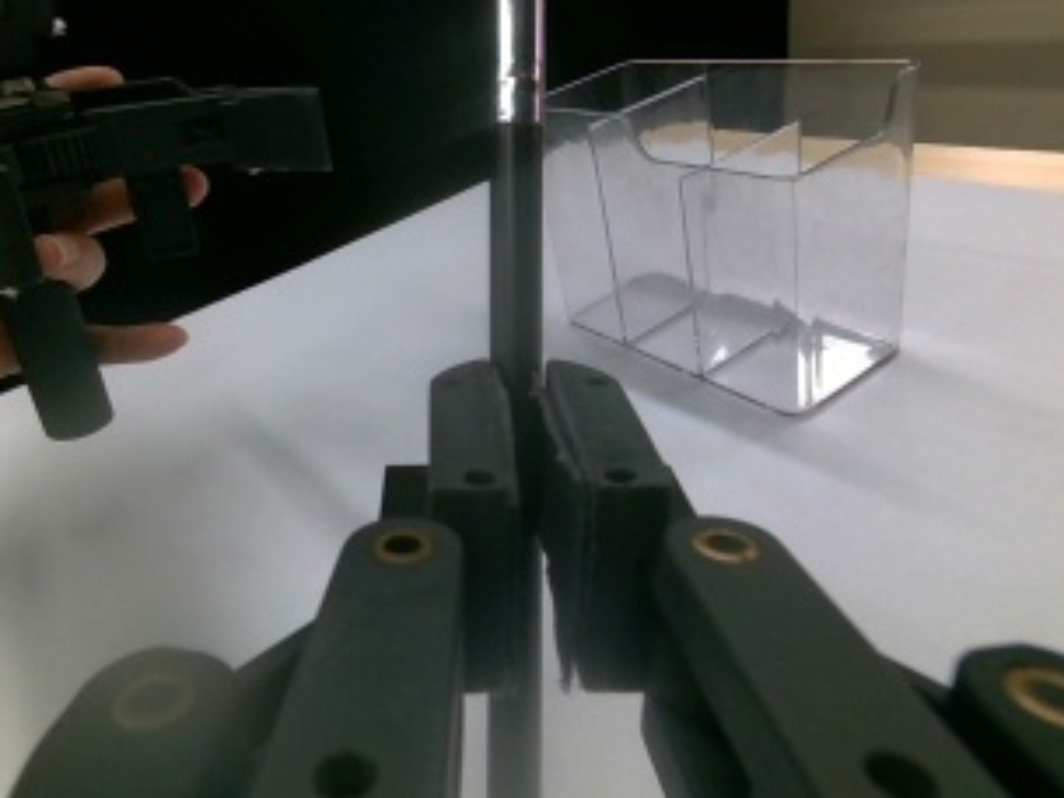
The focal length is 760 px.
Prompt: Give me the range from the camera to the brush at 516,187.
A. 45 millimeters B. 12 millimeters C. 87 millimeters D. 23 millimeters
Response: C

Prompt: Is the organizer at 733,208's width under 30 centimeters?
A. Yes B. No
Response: A

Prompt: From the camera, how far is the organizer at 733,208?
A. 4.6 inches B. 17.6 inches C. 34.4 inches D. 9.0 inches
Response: D

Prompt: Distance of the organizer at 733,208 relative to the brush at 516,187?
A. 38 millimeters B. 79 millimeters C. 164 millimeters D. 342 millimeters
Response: C

